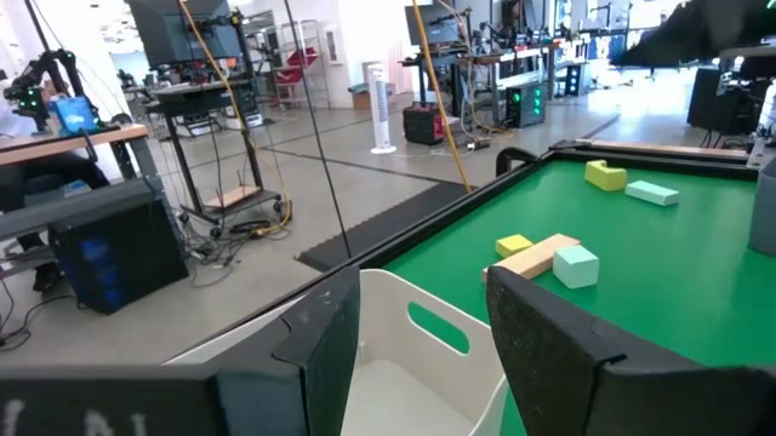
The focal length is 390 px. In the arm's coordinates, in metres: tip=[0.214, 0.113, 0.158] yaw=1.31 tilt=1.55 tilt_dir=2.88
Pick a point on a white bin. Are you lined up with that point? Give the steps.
White bin: at (427, 389)
Going straight down, the gripper lands: below the picture
Gap right in the picture: about -0.001 m
Gap up in the picture: about 0.125 m
Picture right, in the arm's axes = (cos(yaw), sin(yaw)) = (cos(1.31), sin(1.31)) = (0.258, 0.966)
Picture up, in the arm's axes = (-sin(yaw), cos(yaw)) = (-0.966, 0.258)
Move = gap right * picture right + gap up * picture up = -0.001 * (0.258, 0.966) + 0.125 * (-0.966, 0.258) = (-0.121, 0.031) m
Target = tip + move = (0.214, 0.113) + (-0.121, 0.031) = (0.093, 0.144) m
Distance to move = sqrt((-0.121)^2 + 0.031^2) = 0.125 m
Lined up (within 0.02 m)? 0.125 >= 0.02, so no
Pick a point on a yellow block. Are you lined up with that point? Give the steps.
Yellow block: at (513, 244)
Going straight down, the gripper lands: below the picture
Gap right in the picture: about 0.114 m
Gap up in the picture: about 0.311 m
Picture right, in the arm's axes = (cos(yaw), sin(yaw)) = (cos(1.31), sin(1.31)) = (0.258, 0.966)
Picture up, in the arm's axes = (-sin(yaw), cos(yaw)) = (-0.966, 0.258)
Move = gap right * picture right + gap up * picture up = 0.114 * (0.258, 0.966) + 0.311 * (-0.966, 0.258) = (-0.271, 0.190) m
Target = tip + move = (0.214, 0.113) + (-0.271, 0.190) = (-0.057, 0.303) m
Distance to move = sqrt((-0.271)^2 + 0.190^2) = 0.331 m
Lined up (within 0.02 m)? 0.331 >= 0.02, so no
